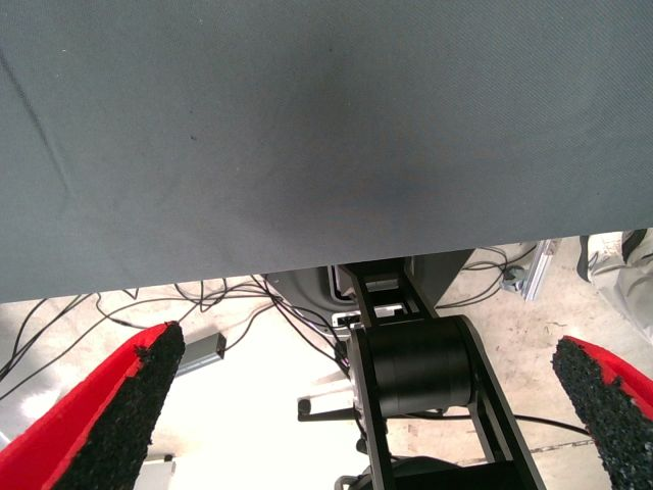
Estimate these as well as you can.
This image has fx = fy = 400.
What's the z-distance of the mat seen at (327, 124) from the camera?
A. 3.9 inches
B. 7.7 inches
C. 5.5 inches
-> B
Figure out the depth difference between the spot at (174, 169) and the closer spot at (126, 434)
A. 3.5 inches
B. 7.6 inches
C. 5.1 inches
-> C
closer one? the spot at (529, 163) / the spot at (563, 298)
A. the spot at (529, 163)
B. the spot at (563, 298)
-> A
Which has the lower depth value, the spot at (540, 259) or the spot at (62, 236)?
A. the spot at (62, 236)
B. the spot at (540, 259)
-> A
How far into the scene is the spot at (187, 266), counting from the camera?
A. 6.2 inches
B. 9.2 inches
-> B
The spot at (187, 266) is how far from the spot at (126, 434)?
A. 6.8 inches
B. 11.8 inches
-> A
